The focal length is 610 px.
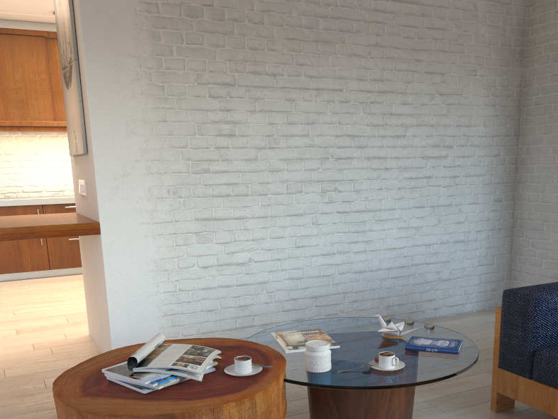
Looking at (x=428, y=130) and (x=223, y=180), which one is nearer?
(x=223, y=180)

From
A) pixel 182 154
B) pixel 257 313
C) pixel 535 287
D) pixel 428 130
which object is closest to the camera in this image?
pixel 535 287

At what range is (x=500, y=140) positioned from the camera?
16.3ft

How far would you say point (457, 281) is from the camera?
4868 millimetres

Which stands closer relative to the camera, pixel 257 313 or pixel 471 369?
pixel 471 369

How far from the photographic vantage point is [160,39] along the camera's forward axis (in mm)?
3794

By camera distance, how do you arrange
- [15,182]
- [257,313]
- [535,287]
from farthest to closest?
1. [15,182]
2. [257,313]
3. [535,287]

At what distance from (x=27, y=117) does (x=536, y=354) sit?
20.7 feet

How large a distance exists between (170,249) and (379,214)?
61.7 inches

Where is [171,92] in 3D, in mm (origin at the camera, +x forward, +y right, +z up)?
(3832, -632, 679)

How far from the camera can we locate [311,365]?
2.37 meters

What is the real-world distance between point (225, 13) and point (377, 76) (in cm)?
114

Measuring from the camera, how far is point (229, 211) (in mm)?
4018

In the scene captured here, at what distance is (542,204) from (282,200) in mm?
2166

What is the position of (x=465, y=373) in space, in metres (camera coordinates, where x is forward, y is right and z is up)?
(3.47, 1.10, -0.96)

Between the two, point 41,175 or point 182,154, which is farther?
point 41,175

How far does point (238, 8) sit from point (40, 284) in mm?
4236

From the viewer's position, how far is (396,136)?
454cm

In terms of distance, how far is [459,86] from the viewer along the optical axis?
4.75m

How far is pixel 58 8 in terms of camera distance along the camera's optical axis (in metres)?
4.13

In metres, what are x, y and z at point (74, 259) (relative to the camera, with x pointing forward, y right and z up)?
(7.34, -2.41, -0.59)

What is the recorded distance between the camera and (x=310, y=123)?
423 centimetres

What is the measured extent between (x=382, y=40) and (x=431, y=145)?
83cm
